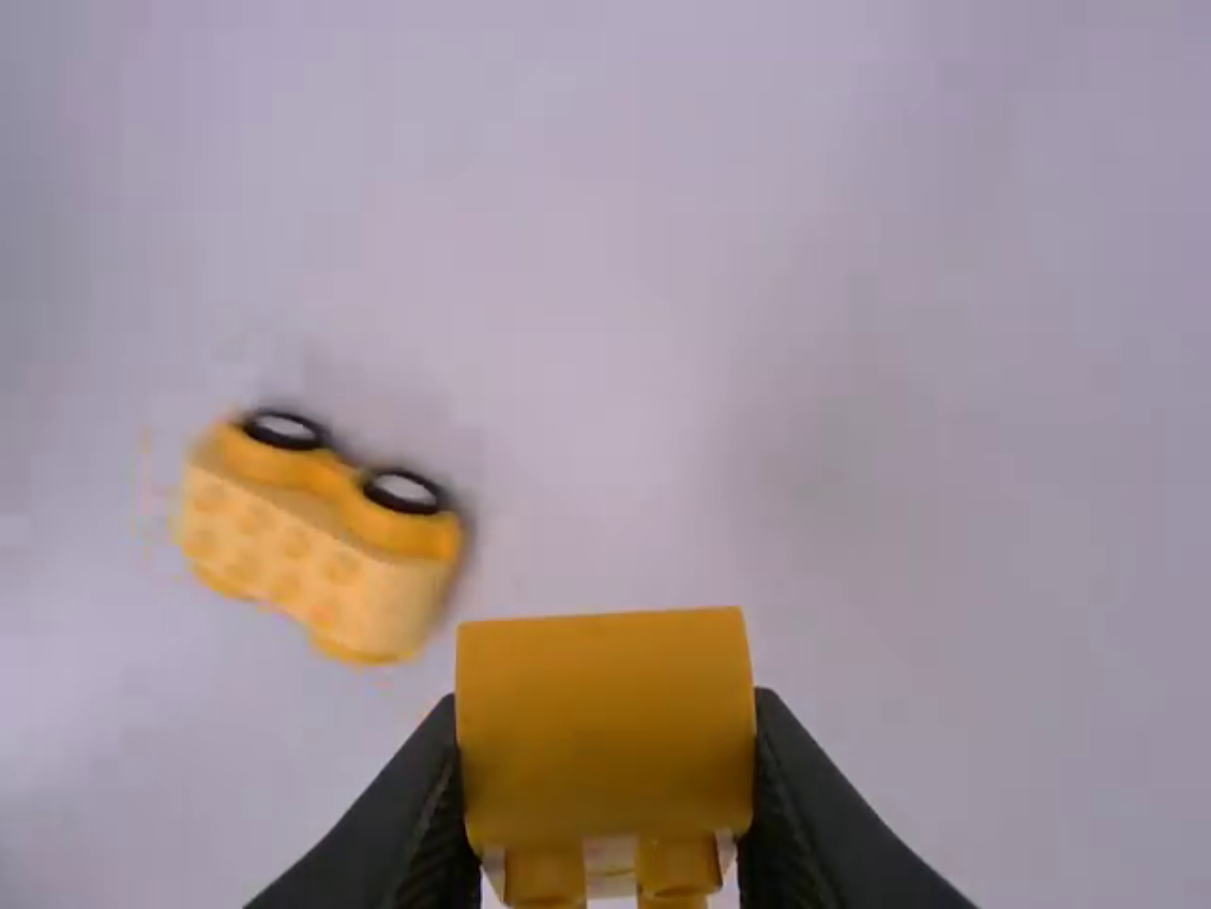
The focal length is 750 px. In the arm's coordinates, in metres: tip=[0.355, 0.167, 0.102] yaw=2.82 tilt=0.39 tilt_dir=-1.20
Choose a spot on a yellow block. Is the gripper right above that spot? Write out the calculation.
Yellow block: pixel (606, 731)
Spot straight below the gripper: (613, 735)
Offset right in the image ~ 0.004 m
Offset up in the image ~ 0.010 m
Image right, in the arm's axes = (cos(yaw), sin(yaw)) = (cos(2.82), sin(2.82)) = (-0.949, 0.316)
Image up, in the arm's axes = (-sin(yaw), cos(yaw)) = (-0.316, -0.949)
Move = offset right * image right + offset up * image up = 0.004 * (-0.949, 0.316) + 0.010 * (-0.316, -0.949) = (-0.007, -0.008) m
Goal = tip + move = (0.355, 0.167) + (-0.007, -0.008) = (0.348, 0.159) m
Distance to move = sqrt((-0.007)**2 + (-0.008)**2) = 0.011 m
Lined up (within 0.02 m)? 0.011 < 0.02, so yes
